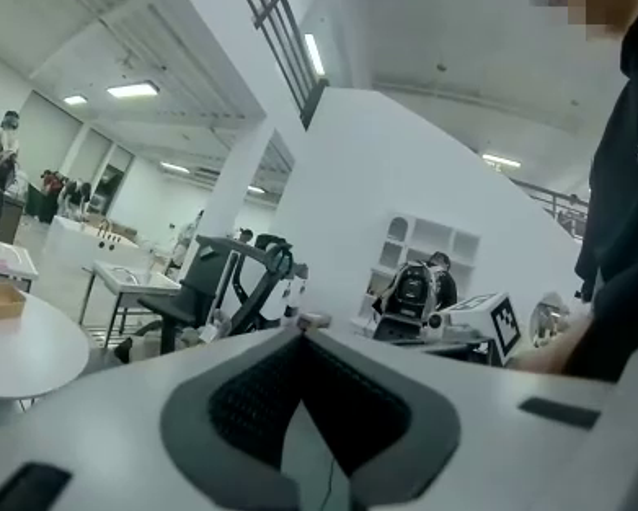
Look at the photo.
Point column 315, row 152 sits 2.94 metres from the camera.
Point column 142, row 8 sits 1.14 metres from the camera.
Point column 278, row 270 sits 1.12 metres from the camera.
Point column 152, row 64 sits 1.93 metres from the camera.
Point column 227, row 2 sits 1.14 metres from the camera.
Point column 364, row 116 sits 2.84 metres from the camera.
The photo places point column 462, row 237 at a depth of 2.28 metres.
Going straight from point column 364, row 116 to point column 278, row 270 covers 2.63 metres.
